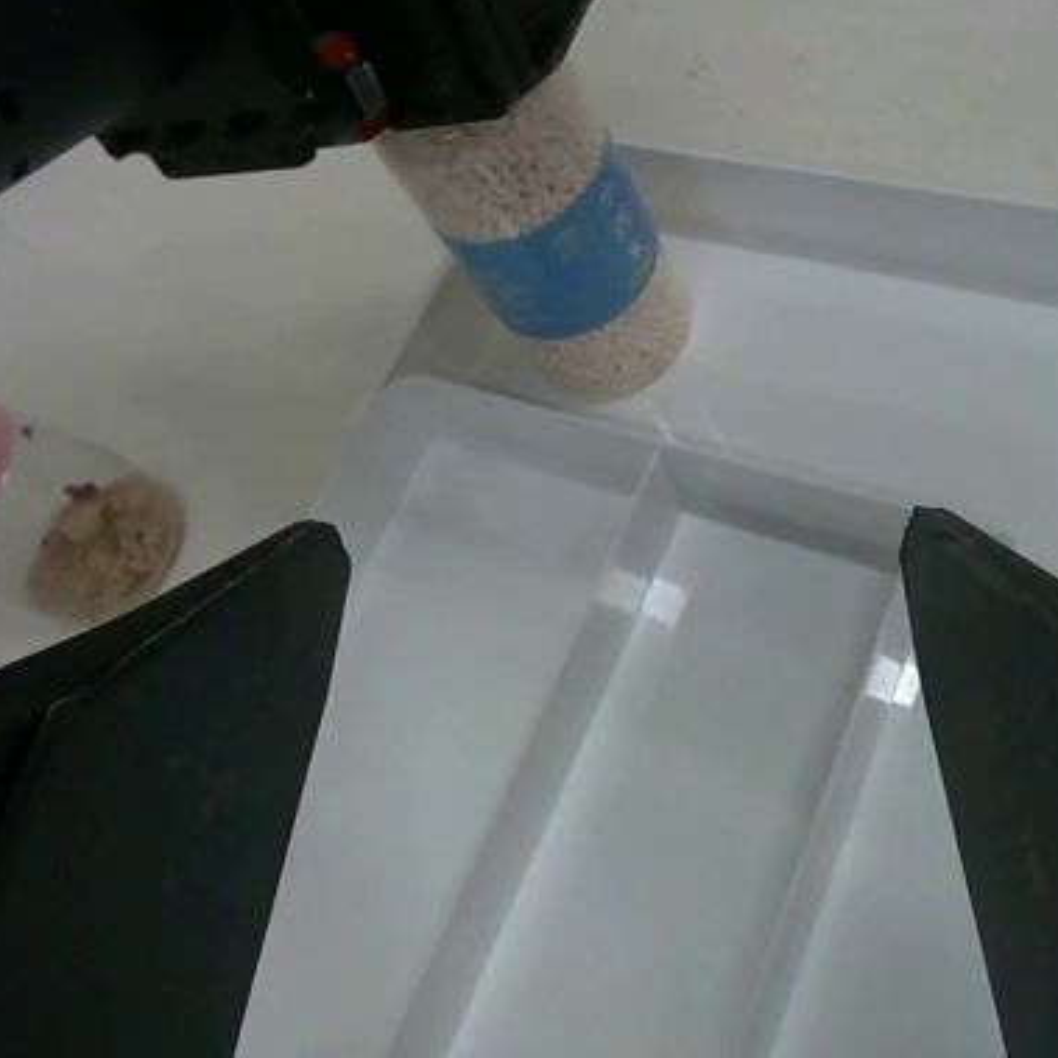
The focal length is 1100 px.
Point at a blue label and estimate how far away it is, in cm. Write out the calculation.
Position in the image: (562, 277)
Endpoints: (486, 303), (645, 210)
Apparent size = √((645 − 486)² + (303 − 210)²) = 184 px
Physical size ≈ 5.6 cm
Distance from the camera = focal length × physical size / apparent size = 1100 × 5.6 / 184 = 33.5 cm
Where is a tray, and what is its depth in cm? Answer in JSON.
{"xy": [626, 805], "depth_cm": 30.6}
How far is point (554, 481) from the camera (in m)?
0.37
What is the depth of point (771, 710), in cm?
30.6
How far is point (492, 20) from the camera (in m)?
0.21
